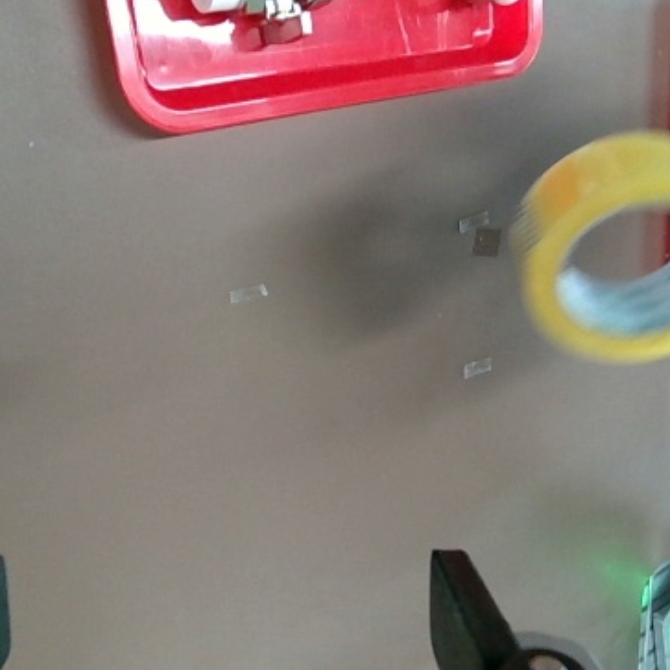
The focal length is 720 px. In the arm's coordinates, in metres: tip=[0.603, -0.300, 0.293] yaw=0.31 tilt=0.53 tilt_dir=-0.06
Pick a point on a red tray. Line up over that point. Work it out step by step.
Red tray: at (406, 37)
Spot straight below the gripper: (4, 287)
Error right in the image ≈ 0.291 m
Error up in the image ≈ 0.142 m
Image right, in the arm's axes = (cos(yaw), sin(yaw)) = (cos(0.31), sin(0.31)) = (0.952, 0.305)
Image up, in the arm's axes = (-sin(yaw), cos(yaw)) = (-0.305, 0.952)
Move = error right × image right + error up × image up = 0.291 × (0.952, 0.305) + 0.142 × (-0.305, 0.952) = (0.234, 0.224) m
Target = tip + move = (0.603, -0.300) + (0.234, 0.224) = (0.837, -0.076) m
Distance to move = √(0.234² + 0.224²) = 0.324 m
Lined up already (within 0.02 m)? 0.324 ≥ 0.02, so no
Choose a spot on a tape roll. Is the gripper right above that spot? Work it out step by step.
Tape roll: at (650, 316)
Spot straight below the gripper: (4, 287)
Error right in the image ≈ 0.337 m
Error up in the image ≈ -0.027 m
Image right, in the arm's axes = (cos(yaw), sin(yaw)) = (cos(0.31), sin(0.31)) = (0.952, 0.305)
Image up, in the arm's axes = (-sin(yaw), cos(yaw)) = (-0.305, 0.952)
Move = error right × image right + error up × image up = 0.337 × (0.952, 0.305) + (-0.027) × (-0.305, 0.952) = (0.329, 0.077) m
Target = tip + move = (0.603, -0.300) + (0.329, 0.077) = (0.932, -0.223) m
Distance to move = √(0.329² + 0.077²) = 0.338 m
Lined up (within 0.02 m)? 0.338 ≥ 0.02, so no
